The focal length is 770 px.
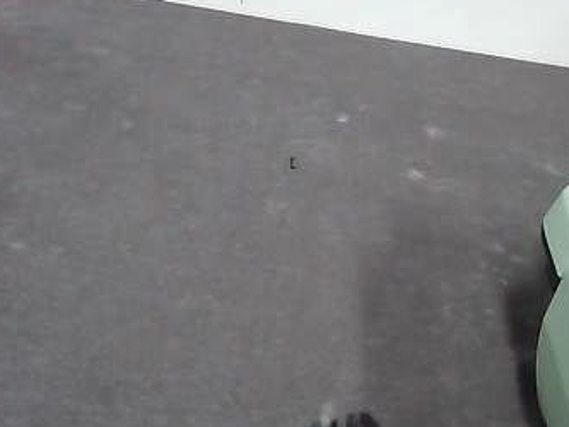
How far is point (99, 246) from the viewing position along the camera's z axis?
36.6 centimetres

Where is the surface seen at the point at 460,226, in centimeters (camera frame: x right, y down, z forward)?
(9.8, 0.7, 42.5)

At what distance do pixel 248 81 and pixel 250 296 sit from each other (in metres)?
0.257

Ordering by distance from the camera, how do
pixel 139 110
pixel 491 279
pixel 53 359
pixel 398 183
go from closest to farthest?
1. pixel 53 359
2. pixel 491 279
3. pixel 398 183
4. pixel 139 110

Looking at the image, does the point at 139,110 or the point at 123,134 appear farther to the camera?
the point at 139,110

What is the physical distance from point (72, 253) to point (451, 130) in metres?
0.289

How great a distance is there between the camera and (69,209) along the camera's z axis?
39.1 cm

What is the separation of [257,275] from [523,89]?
365 mm

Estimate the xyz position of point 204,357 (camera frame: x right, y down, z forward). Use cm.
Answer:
(-3.2, 5.7, 30.9)

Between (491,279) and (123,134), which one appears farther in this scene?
(123,134)

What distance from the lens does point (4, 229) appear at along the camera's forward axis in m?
0.368

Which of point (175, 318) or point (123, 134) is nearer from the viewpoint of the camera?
point (175, 318)

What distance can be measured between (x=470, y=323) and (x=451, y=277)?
1.43 inches

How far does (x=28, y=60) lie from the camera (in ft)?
1.791

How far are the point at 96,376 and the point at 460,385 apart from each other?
14.3 cm

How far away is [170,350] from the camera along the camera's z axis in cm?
30.9

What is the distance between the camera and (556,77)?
2.194 feet

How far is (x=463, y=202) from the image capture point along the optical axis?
45.0cm

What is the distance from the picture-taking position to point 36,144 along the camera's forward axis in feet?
1.456

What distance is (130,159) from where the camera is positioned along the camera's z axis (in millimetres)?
444

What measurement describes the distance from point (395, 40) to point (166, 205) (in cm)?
36.7

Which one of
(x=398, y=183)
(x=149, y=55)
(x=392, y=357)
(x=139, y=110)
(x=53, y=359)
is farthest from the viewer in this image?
(x=149, y=55)

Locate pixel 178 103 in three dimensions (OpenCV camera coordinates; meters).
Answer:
(-0.069, -0.072, 0.518)
